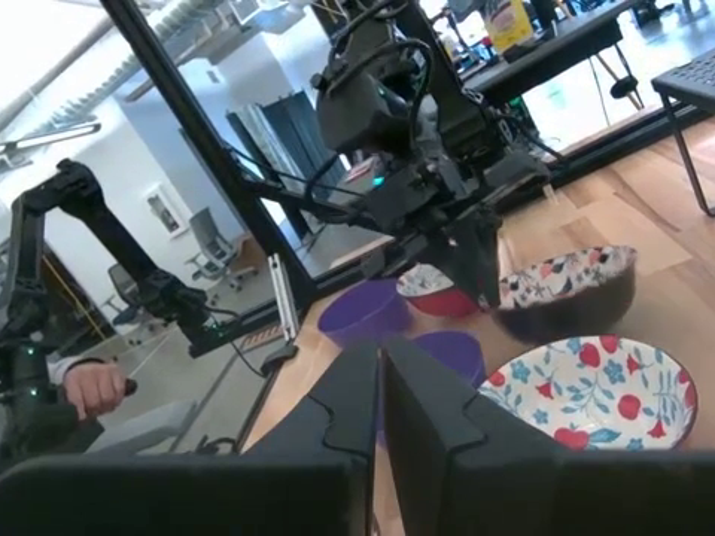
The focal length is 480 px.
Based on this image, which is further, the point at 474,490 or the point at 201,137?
the point at 201,137

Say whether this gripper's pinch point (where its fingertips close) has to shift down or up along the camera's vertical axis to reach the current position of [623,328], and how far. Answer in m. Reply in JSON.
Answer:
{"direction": "down", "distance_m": 0.027}

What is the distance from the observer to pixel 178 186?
4295mm

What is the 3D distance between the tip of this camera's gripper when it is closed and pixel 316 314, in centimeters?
67.1

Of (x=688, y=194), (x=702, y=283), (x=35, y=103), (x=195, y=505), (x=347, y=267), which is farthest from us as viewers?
(x=35, y=103)

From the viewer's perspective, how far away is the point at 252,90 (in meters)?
4.121

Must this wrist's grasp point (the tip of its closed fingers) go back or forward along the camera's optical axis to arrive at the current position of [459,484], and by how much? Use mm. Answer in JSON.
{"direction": "back", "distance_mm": 51}

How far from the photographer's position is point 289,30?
13.498 ft

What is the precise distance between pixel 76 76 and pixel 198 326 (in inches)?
152.74

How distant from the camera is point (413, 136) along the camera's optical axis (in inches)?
16.34

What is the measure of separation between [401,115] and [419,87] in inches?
1.63

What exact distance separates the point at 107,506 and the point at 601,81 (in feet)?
4.906

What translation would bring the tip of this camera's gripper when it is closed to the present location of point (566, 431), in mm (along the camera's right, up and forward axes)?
(125, -82, 196)

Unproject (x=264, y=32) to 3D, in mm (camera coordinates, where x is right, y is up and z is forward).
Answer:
(-796, 2004, 4079)

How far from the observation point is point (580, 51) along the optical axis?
100.7cm

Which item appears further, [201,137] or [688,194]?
[201,137]

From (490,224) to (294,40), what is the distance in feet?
13.855

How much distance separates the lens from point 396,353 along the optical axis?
9.2cm

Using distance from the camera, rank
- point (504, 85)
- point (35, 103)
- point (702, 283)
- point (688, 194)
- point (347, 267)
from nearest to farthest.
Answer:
point (702, 283), point (688, 194), point (347, 267), point (504, 85), point (35, 103)

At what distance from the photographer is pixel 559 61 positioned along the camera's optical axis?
1017 mm

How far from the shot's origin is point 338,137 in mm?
393

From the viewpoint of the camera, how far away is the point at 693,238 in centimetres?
43.5

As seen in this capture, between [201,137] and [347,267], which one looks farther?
[347,267]

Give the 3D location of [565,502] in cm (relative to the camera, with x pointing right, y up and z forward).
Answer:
(1.6, -1.8, 3.8)

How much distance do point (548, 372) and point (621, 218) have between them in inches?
11.70

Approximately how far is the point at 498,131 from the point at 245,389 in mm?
515

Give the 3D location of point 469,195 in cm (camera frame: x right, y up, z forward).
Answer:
(9.3, 6.1, 41.2)
